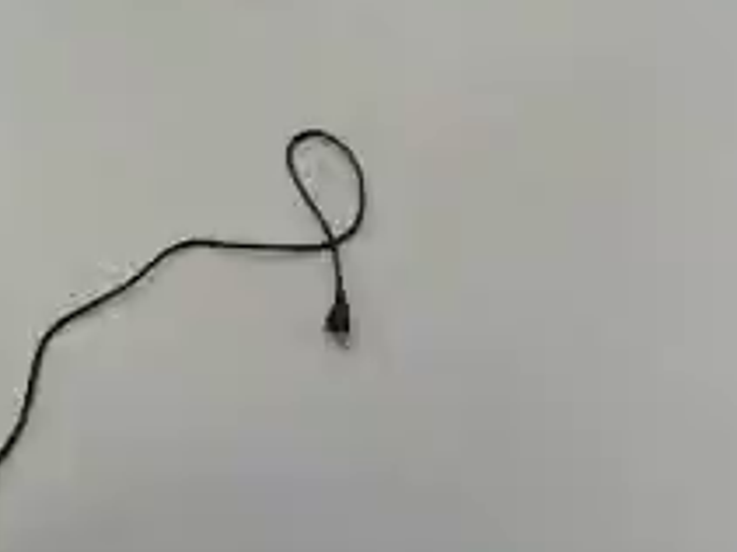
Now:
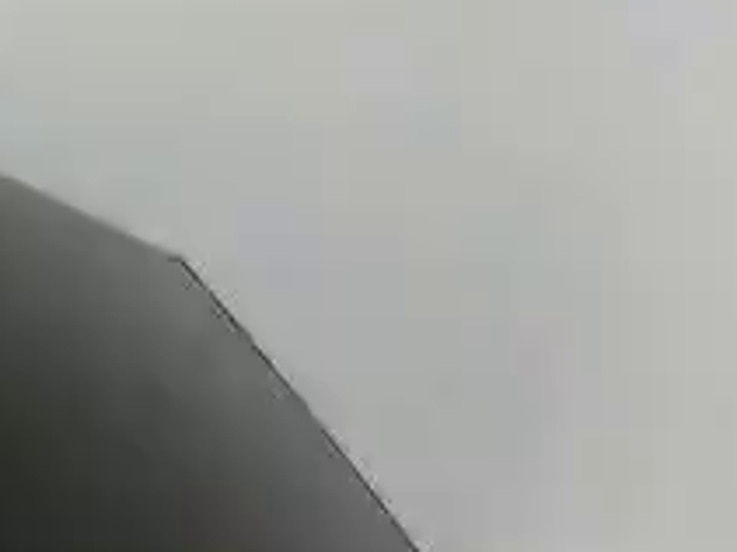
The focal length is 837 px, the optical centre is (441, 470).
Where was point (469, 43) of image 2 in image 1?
[479, 503]
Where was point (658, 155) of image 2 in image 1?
out of view
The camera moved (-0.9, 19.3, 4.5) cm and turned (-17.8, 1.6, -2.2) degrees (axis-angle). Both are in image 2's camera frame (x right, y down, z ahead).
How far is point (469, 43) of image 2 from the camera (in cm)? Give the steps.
Same point in image 1: (479, 503)
Lens distortion: small
Without the rotation = (479, 503) rotated by (17.8, -1.6, 2.2) degrees = (460, 238)
Parallax in y = 238 − 43 = 195 px
Pixels from centre = 238 − 470 = -232 px
Depth = (focal length × move down − pixels from centre × move ahead) ÷ parallax = (837 × 19.3 − (-232) × 4.5) ÷ 195 = (16154.1 − (-1044)) ÷ 195 = 17198.1 ÷ 195 = 88.2 cm
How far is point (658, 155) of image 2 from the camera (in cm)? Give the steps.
Same point in image 1: out of view, so can't triangulate
Estimated depth ≈ 86.7 cm
